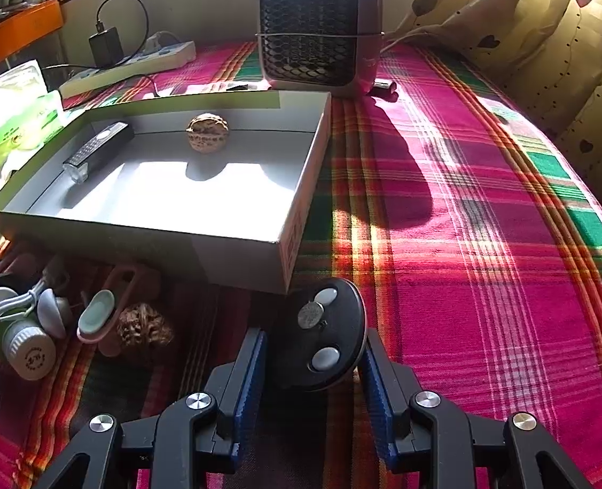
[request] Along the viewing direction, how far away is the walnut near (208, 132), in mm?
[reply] 214
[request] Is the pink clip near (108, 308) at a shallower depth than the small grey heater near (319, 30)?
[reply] Yes
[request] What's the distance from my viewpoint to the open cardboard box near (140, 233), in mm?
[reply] 132
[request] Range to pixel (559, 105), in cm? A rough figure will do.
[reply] 44
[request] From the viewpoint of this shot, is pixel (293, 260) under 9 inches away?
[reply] Yes
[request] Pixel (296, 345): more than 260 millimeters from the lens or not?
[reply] No
